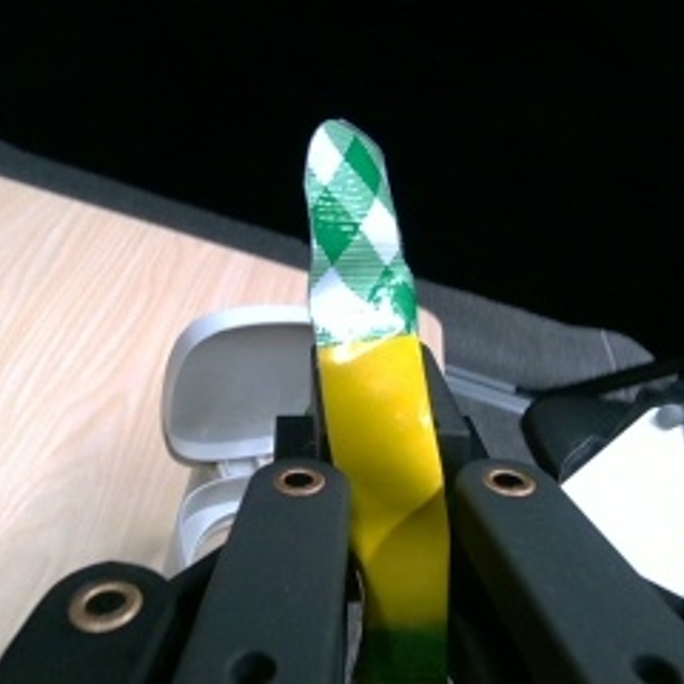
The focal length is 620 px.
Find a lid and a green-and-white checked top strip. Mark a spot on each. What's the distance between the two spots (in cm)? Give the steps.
Lid: pixel (237, 374), depth ≈ 25.4 cm
Green-and-white checked top strip: pixel (363, 289), depth ≈ 8.7 cm
Offset across the image ≈ 4.3 cm
Depth offset = 25.4 - 8.7 = 16.7 cm
Straight-line distance = √(offset across the image² + depth offset²) = √(4.3² + 16.7²) = 17.2 cm
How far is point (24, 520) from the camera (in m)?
0.337
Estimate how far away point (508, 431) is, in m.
1.461
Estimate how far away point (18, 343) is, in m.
0.429
